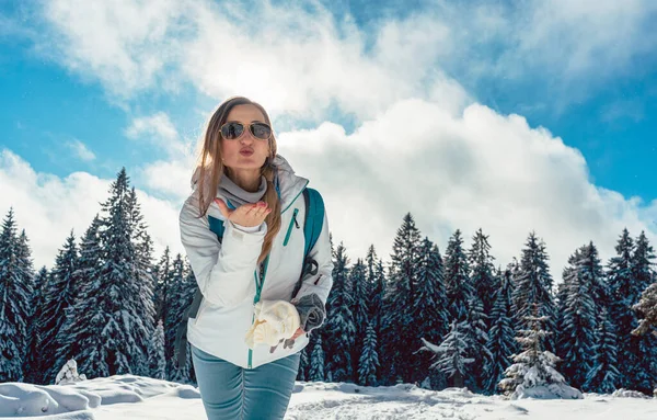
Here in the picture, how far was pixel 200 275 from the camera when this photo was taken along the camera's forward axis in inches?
82.7

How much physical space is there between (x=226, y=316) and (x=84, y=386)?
941cm

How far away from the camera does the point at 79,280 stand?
93.8 ft

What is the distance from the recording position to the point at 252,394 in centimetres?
227

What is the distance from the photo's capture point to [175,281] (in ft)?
143

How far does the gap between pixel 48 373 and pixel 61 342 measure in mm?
2454

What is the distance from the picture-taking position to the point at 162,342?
35031mm

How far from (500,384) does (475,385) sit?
20.2m

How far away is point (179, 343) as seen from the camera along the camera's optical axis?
102 inches

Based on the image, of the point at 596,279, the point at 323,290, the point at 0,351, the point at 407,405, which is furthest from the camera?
the point at 596,279

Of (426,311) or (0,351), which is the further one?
(426,311)

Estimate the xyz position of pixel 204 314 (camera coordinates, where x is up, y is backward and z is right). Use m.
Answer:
(-0.49, -2.29, -0.59)

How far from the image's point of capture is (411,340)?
35.5m

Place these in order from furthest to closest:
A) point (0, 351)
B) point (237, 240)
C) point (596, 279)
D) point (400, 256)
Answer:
point (400, 256), point (596, 279), point (0, 351), point (237, 240)

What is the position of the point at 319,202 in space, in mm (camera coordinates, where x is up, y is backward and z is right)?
(39, -2463, -47)

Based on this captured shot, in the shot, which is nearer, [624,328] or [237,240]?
[237,240]

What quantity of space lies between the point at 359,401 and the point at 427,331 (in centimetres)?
2393

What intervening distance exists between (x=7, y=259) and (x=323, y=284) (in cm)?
3360

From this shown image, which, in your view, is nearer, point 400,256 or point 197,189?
point 197,189

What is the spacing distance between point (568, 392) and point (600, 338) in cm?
1913

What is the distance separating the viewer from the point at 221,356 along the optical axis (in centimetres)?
228

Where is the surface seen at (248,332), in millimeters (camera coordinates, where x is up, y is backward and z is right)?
(-529, -2090, -347)

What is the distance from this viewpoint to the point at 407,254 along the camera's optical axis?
4112 cm
